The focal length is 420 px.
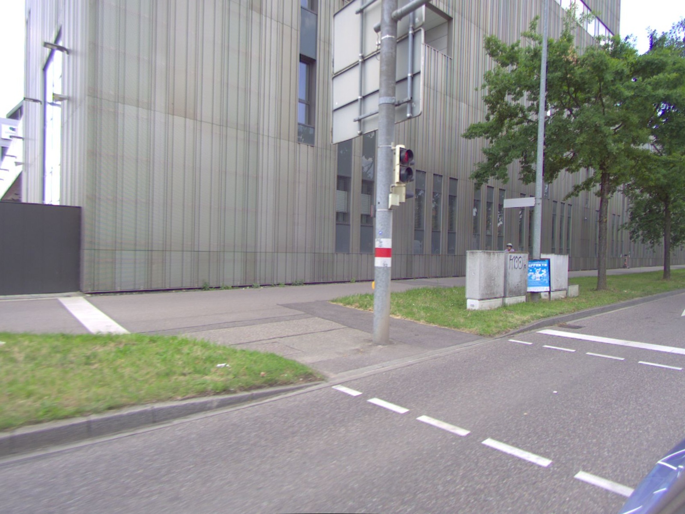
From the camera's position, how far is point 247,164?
1344cm

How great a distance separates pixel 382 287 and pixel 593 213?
26.5 meters

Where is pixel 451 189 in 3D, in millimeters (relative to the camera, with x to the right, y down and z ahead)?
(5306, -3177, 20926)

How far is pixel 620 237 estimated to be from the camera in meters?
38.6

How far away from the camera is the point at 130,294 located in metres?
11.0

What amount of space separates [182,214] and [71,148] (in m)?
3.57

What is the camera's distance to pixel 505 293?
1061 cm

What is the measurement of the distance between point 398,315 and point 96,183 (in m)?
8.12

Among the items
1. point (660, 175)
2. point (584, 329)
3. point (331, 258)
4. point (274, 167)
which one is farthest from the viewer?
point (660, 175)

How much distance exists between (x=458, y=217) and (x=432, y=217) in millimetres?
2129

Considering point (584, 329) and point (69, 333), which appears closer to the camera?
point (69, 333)

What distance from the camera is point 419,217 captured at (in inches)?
778

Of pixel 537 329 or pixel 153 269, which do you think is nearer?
pixel 537 329

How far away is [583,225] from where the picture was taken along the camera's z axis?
3237 centimetres

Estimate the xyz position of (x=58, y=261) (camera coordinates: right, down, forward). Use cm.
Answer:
(-714, 11, 1048)

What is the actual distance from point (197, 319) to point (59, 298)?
4.07 metres

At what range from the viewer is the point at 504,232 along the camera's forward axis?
2467 cm

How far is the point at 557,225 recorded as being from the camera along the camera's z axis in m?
29.5

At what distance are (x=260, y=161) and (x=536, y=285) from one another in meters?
9.05

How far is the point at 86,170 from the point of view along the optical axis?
10.4 m

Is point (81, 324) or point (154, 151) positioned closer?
point (81, 324)

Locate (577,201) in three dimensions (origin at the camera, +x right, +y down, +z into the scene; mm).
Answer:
(17149, -3902, 31533)

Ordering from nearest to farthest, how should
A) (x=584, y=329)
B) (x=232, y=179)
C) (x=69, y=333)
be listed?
(x=69, y=333) → (x=584, y=329) → (x=232, y=179)
